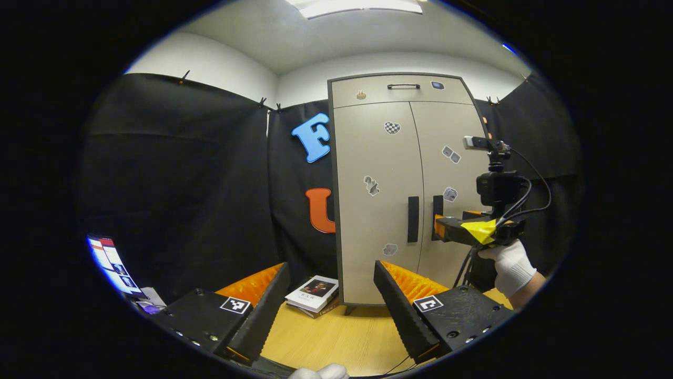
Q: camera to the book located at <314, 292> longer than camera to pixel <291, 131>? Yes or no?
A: no
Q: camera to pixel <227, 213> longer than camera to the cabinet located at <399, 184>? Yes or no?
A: yes
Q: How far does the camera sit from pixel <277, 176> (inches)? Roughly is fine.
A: 39 in
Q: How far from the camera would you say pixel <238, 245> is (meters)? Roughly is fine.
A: 0.76 m
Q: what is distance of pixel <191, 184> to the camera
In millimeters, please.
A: 587 mm
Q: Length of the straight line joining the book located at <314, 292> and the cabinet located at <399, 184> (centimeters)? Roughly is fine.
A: 60 cm
